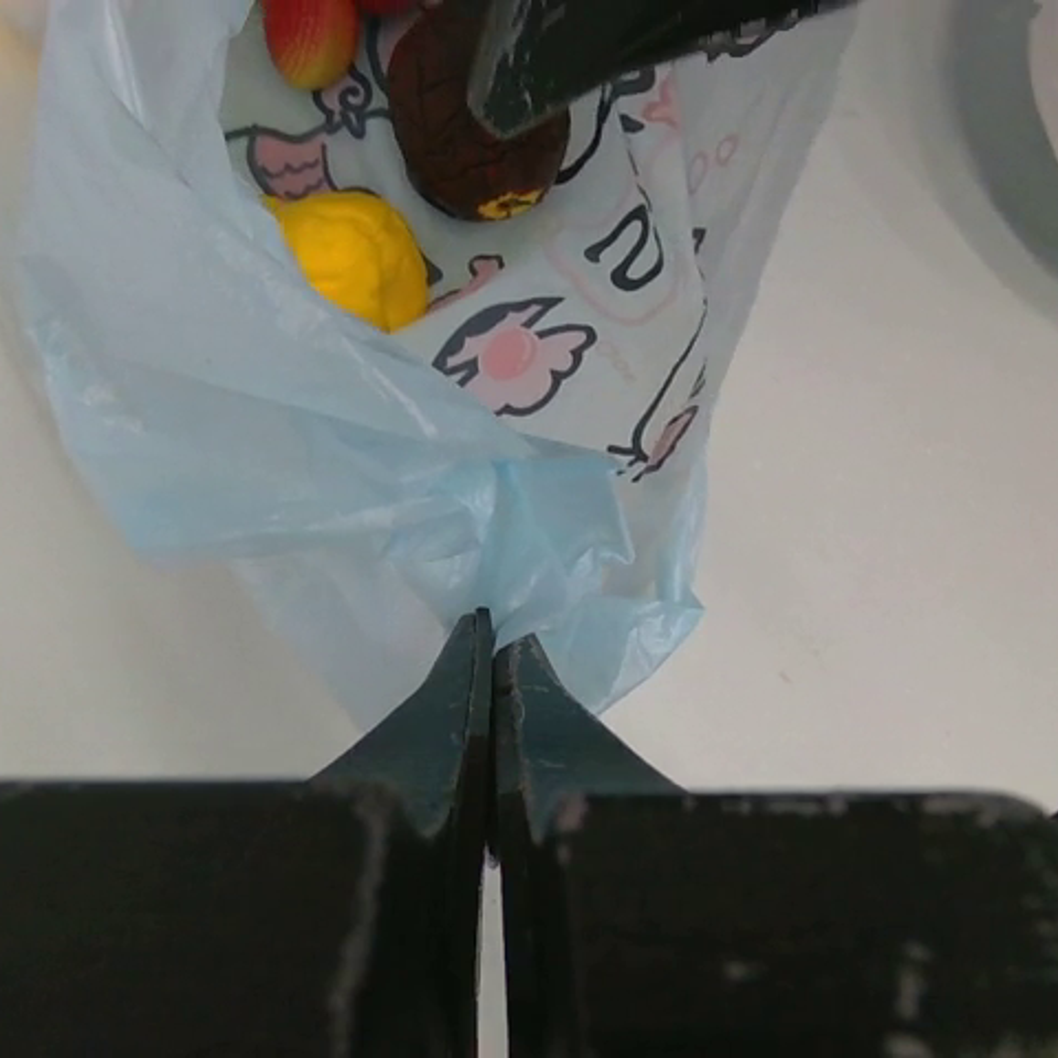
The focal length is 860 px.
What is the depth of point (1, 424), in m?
0.35
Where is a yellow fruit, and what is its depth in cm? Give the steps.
Pixel: (355, 252)
Opposite edges: (325, 193), (395, 328)
Apparent size = √((395 - 325)² + (328 - 193)²) = 152 px
True size ≈ 5.1 cm
Distance = focal length × true size / apparent size = 860 × 5.1 / 152 = 28.9 cm
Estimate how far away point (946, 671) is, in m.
0.32
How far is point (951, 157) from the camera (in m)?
0.32
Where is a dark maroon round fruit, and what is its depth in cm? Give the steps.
Pixel: (474, 175)
Opposite edges: (397, 47), (538, 202)
Apparent size = √((538 - 397)² + (202 - 47)²) = 210 px
True size ≈ 6.8 cm
Distance = focal length × true size / apparent size = 860 × 6.8 / 210 = 27.8 cm
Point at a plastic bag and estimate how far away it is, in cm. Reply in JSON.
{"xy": [386, 494], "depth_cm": 15.4}
